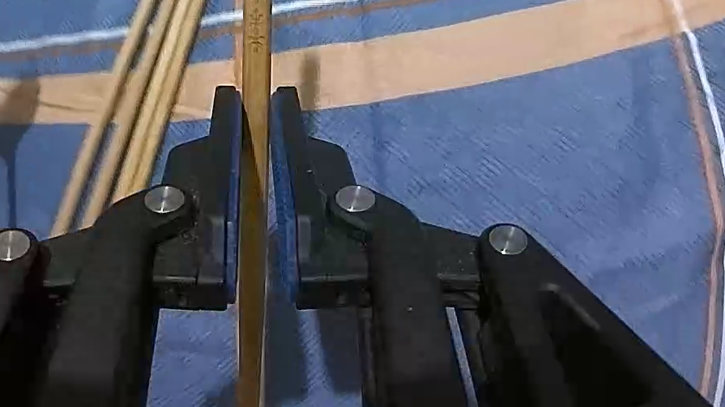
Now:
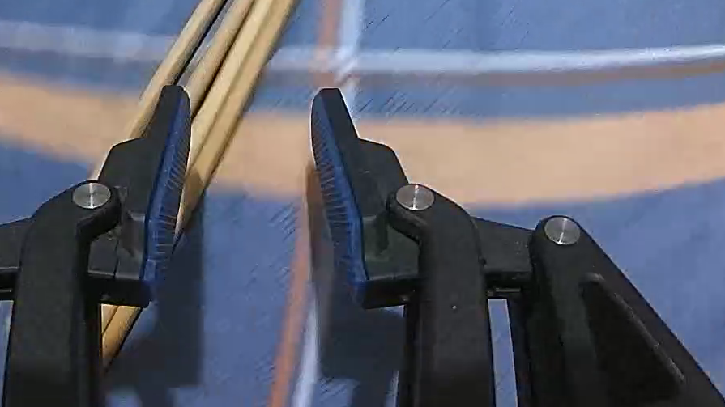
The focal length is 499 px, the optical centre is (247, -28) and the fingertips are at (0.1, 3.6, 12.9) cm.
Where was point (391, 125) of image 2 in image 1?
[295, 56]
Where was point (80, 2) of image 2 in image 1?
[58, 13]
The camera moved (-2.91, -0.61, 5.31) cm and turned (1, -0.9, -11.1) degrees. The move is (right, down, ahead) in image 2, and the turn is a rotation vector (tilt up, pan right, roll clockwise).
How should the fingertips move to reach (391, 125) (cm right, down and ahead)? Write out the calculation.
Same point in image 1: (295, 56)
Lens distortion: too large to triangulate
Depth ≈ 14.4 cm
Right of the camera ≈ 4.4 cm
Down from the camera ≈ 4.7 cm
From the fingertips = (right, down, depth) - fingertips = (4.4, 4.7, 14.4) - (0.1, 3.6, 12.9) = (4.3, 1.1, 1.5) cm
Would closing now pinch that exact spot? maybe
